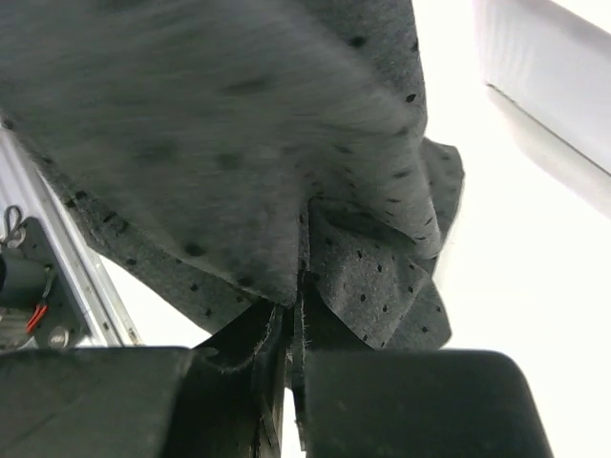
**Which is farther from the spot the photo was taken from, the point at (560, 219) or the point at (427, 51)? Answer in a sentence.**
Out of the point at (560, 219) and the point at (427, 51), the one further from the camera is the point at (427, 51).

**Is the point at (518, 61) nearer than 20 inches to the camera or not?**
Yes

**What's the range from the camera to the point at (449, 67)? Answer in a sentence.**
The depth at the point at (449, 67) is 14.3 inches.

**What's the depth to the point at (582, 259)? Answer in a sentence.**
The point at (582, 259) is at a depth of 11.4 inches.

**depth of the point at (463, 133)
Answer in a sentence.**
The camera's distance to the point at (463, 133) comes out to 13.6 inches.

